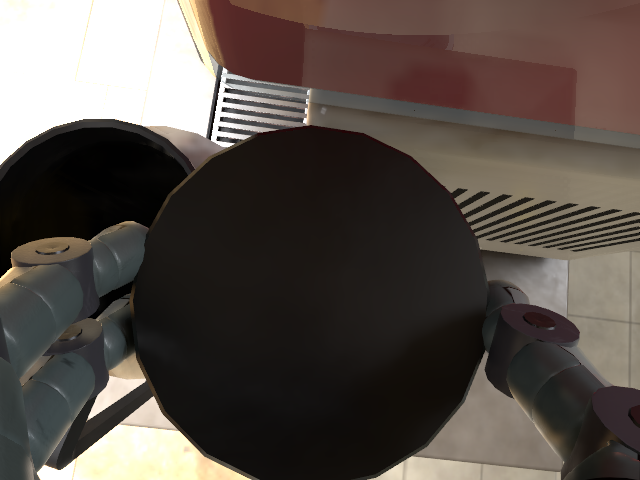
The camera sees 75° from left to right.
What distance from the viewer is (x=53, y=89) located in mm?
1752

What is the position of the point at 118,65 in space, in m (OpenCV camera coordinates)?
(-0.862, -0.747, 1.784)

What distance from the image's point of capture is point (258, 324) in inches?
4.42

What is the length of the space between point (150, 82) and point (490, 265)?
449mm

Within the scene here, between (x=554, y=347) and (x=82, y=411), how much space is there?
0.767 ft

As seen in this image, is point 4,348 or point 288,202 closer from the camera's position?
point 4,348

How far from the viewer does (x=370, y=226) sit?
0.12 metres

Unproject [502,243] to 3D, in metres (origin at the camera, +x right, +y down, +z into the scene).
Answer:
(0.180, 0.003, 0.410)

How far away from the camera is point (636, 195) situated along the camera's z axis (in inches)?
9.05

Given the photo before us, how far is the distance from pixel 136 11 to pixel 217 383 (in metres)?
2.15

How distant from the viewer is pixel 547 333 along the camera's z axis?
0.326ft

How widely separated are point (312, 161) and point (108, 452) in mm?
1841

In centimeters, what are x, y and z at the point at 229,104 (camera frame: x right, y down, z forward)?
(-9.7, -14.5, 44.6)

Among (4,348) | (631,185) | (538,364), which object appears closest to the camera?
(4,348)

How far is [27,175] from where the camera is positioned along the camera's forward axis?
194 mm

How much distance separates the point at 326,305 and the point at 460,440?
41.9 cm

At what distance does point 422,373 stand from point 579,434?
40mm

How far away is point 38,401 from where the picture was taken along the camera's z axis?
0.279ft

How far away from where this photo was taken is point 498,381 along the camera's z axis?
10.6 centimetres

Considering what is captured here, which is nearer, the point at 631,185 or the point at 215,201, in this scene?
the point at 215,201

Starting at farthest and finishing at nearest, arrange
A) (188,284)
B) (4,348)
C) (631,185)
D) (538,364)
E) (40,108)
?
(40,108), (631,185), (188,284), (538,364), (4,348)

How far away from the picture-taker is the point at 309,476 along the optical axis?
108 millimetres
